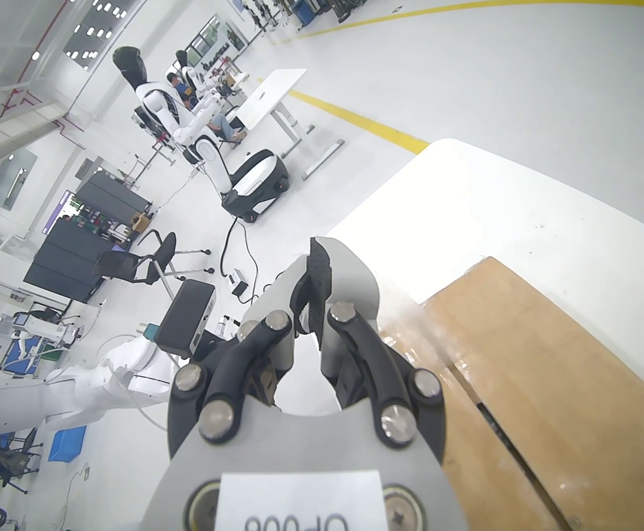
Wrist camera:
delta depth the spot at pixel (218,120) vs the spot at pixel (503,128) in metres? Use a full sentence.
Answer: Compared with the spot at pixel (503,128), the spot at pixel (218,120) is farther from the lens by 2.40 m.
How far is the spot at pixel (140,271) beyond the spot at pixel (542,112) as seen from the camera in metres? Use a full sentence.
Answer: Along the optical axis, the spot at pixel (140,271) is offset behind the spot at pixel (542,112) by 1.12 m.
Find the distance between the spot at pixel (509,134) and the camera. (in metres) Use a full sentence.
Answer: Relative to the camera, the spot at pixel (509,134) sits at a depth of 1.18 m.
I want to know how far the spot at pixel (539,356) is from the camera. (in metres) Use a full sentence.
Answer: The estimated depth of the spot at pixel (539,356) from the camera is 0.21 m.
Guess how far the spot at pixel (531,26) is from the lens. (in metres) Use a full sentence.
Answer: The spot at pixel (531,26) lies at roughly 1.40 m from the camera.
